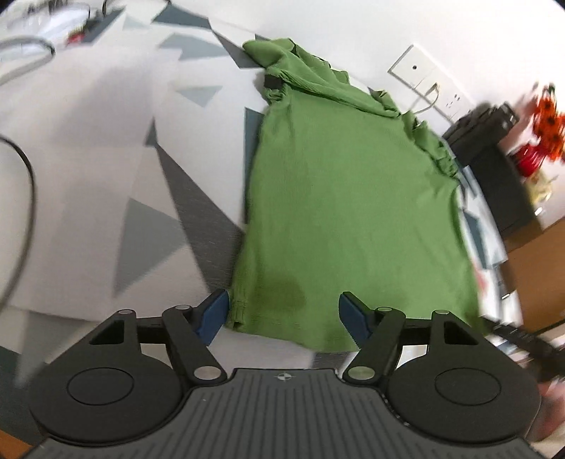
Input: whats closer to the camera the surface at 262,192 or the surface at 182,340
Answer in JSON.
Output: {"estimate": "surface at 182,340"}
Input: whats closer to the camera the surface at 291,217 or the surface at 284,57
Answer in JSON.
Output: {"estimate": "surface at 291,217"}
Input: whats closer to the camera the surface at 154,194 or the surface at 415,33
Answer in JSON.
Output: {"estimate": "surface at 154,194"}
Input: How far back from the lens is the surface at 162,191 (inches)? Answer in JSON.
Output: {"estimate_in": 6.9}
